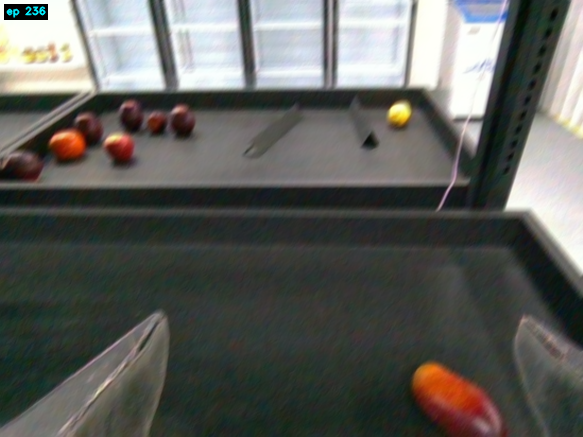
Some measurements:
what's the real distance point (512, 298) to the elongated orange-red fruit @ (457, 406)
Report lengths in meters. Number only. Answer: 0.294
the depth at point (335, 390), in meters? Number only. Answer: 0.544
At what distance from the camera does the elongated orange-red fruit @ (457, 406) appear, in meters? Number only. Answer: 0.465
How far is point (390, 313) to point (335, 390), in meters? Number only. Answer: 0.176
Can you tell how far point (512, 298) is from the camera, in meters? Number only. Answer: 0.684
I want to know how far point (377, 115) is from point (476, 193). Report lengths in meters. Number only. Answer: 0.714
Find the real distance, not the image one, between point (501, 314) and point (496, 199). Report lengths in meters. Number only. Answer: 0.259
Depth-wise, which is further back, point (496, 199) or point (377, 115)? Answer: point (377, 115)
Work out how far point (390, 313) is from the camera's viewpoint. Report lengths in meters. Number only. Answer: 0.668
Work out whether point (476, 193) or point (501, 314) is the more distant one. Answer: point (476, 193)
